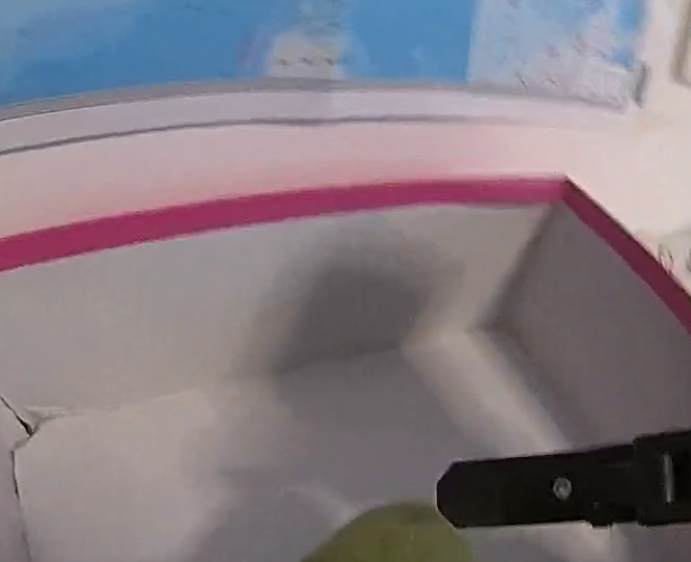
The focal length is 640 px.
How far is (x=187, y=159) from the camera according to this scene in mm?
257

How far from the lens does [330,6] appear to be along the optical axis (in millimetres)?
248

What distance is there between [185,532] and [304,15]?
0.214 metres

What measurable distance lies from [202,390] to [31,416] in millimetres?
81

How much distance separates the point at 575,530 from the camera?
0.277m

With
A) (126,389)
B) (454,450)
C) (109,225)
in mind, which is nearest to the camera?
(109,225)

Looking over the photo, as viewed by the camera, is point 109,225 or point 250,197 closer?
point 109,225

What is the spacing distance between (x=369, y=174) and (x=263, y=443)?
0.446 ft

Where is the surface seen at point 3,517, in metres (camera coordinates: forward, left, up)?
(0.171, 0.107, -0.074)

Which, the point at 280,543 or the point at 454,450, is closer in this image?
the point at 280,543

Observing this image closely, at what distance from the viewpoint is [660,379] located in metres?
0.281

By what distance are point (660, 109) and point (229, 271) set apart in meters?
0.310

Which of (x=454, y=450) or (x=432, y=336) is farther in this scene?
(x=432, y=336)

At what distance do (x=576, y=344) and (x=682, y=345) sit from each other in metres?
0.070

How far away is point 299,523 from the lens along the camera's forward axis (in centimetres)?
24.9

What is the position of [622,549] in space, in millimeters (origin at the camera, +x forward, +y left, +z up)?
(274, -143, -118)

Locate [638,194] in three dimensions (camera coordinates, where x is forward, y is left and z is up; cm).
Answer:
(41.8, -20.9, 6.9)

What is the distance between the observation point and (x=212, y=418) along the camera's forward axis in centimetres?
28.3

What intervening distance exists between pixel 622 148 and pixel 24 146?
1.124 ft

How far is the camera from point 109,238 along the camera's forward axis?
8.71 inches

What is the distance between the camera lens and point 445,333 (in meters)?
0.357

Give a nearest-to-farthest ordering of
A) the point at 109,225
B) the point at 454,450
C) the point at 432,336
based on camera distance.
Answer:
the point at 109,225 < the point at 454,450 < the point at 432,336

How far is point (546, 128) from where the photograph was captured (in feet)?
1.128
